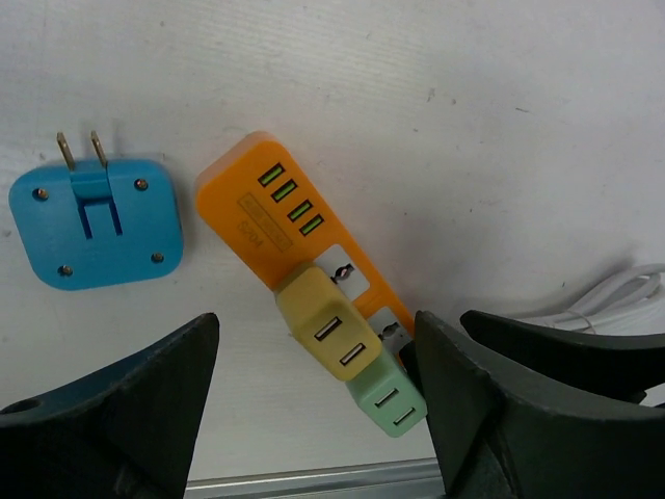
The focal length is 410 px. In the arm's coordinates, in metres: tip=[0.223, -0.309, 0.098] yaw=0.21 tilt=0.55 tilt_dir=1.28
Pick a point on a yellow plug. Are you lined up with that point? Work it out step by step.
Yellow plug: at (324, 321)
Where the gripper would land: (299, 286)
Gap right in the image ≈ 0.006 m
Gap up in the image ≈ -0.009 m
Image right, in the arm's axes = (cos(yaw), sin(yaw)) = (cos(0.21), sin(0.21)) = (0.978, 0.208)
Image up, in the arm's axes = (-sin(yaw), cos(yaw)) = (-0.208, 0.978)
Move = gap right · image right + gap up · image up = 0.006 · (0.978, 0.208) + (-0.009) · (-0.208, 0.978) = (0.008, -0.008) m
Goal = tip + move = (0.223, -0.309) + (0.008, -0.008) = (0.231, -0.317) m
Length of the move = √(0.008² + (-0.008)²) = 0.011 m
Lined up (within 0.02 m)? 0.011 < 0.02, so yes
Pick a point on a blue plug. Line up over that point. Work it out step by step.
Blue plug: at (98, 222)
Where the gripper would land: (299, 286)
Gap right in the image ≈ -0.083 m
Gap up in the image ≈ 0.023 m
Image right, in the arm's axes = (cos(yaw), sin(yaw)) = (cos(0.21), sin(0.21)) = (0.978, 0.208)
Image up, in the arm's axes = (-sin(yaw), cos(yaw)) = (-0.208, 0.978)
Move = gap right · image right + gap up · image up = -0.083 · (0.978, 0.208) + 0.023 · (-0.208, 0.978) = (-0.086, 0.005) m
Goal = tip + move = (0.223, -0.309) + (-0.086, 0.005) = (0.137, -0.304) m
Length of the move = √((-0.086)² + 0.005²) = 0.086 m
Lined up to begin with (within 0.02 m)? 0.086 ≥ 0.02, so no
